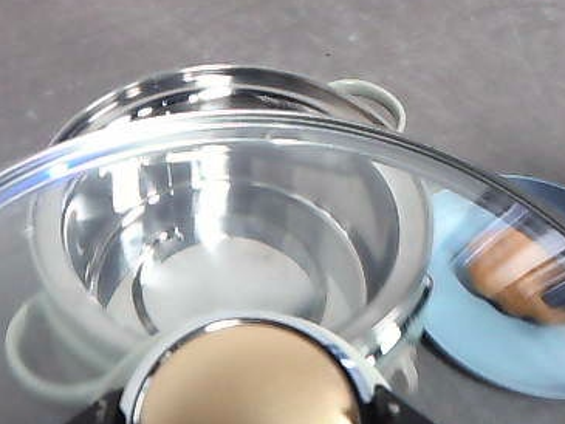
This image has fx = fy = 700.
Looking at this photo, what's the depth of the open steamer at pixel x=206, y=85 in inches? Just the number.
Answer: 19.3
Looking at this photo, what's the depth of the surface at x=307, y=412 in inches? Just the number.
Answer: 4.2
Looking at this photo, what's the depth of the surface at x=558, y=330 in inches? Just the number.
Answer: 20.6
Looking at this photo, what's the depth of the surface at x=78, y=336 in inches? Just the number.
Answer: 14.6
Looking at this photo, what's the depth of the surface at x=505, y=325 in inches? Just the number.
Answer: 20.6
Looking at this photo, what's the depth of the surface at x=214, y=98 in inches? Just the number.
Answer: 19.4
